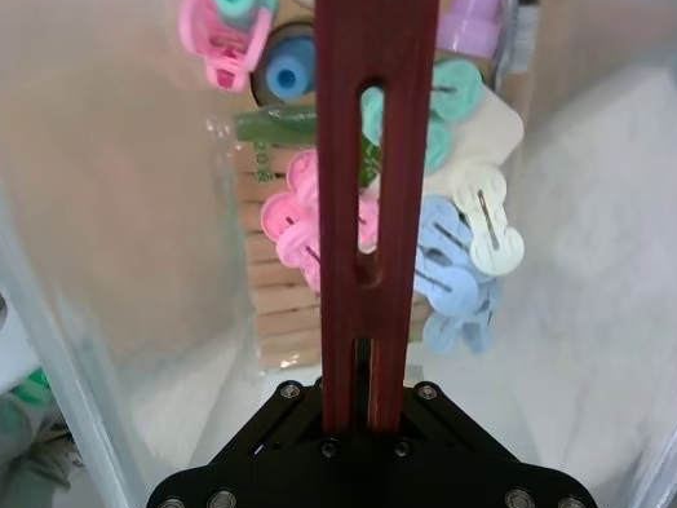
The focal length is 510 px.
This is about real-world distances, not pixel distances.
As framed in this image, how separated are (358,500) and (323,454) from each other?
0.051 feet

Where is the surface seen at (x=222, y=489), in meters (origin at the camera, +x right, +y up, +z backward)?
(-0.026, -0.053, -0.110)

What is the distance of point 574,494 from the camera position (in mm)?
110

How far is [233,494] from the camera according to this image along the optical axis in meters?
0.11

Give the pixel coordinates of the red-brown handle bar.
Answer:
(375, 186)

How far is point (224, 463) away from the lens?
0.12m

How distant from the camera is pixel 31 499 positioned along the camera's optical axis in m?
1.00

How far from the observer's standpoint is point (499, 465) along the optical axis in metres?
0.12

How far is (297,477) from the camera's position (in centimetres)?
11.3

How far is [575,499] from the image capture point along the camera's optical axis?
109 millimetres

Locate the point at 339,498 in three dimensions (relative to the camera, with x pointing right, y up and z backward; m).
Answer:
(0.000, -0.054, -0.109)

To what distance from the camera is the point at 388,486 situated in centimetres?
11.1
